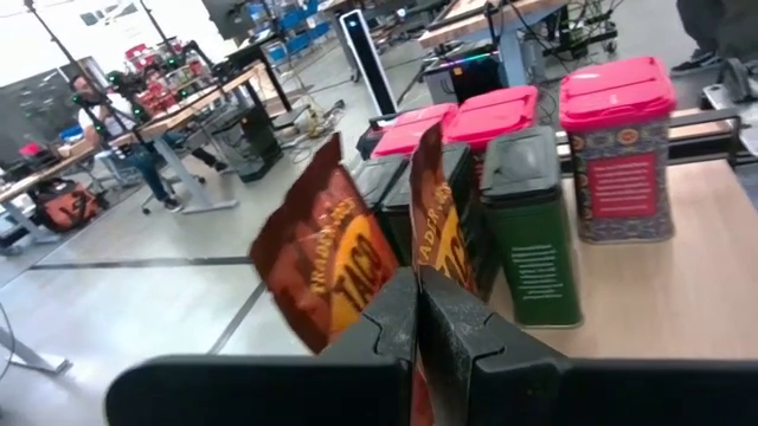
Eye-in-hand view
The approach depth from the fingertips to the orange-brown packet @ (x=435, y=223) is about 2.0 centimeters.
The remaining forward travel before the fingers are even with the red-lidded tub @ (x=617, y=94) is 9.5 centimeters.
Seen from the wrist camera, the red-lidded tub @ (x=617, y=94) is offset from the fingertips by 10.3 centimeters to the right.
With respect to the gripper tips, the lateral displacement of the orange-brown packet @ (x=435, y=223) is 0.7 centimeters to the right.
